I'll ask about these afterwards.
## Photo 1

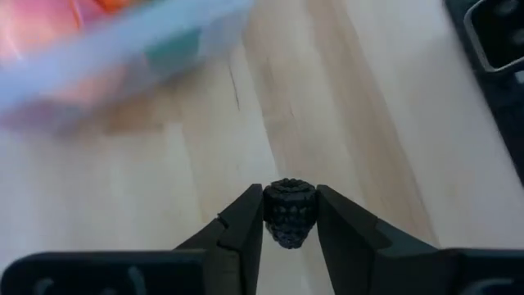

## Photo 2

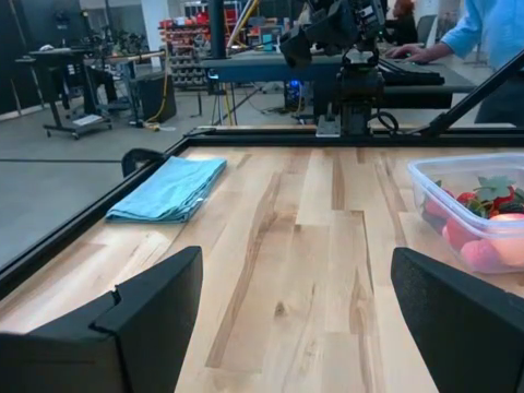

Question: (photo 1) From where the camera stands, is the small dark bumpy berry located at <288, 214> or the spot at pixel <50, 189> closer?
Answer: the small dark bumpy berry located at <288, 214>

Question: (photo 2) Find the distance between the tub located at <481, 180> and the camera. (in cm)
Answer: ~48.6 centimetres

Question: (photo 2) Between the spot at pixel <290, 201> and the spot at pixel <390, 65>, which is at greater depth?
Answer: the spot at pixel <390, 65>

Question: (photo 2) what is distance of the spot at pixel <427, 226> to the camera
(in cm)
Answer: ~45.1 centimetres

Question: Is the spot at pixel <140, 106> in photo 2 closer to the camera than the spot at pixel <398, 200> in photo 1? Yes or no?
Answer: no

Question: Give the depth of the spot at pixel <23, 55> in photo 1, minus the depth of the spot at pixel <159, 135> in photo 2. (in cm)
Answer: -356.2 centimetres

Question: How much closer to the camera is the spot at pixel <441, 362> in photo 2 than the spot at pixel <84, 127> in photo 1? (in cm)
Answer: 6.7 centimetres

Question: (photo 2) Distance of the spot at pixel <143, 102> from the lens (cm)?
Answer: ~392.3 centimetres

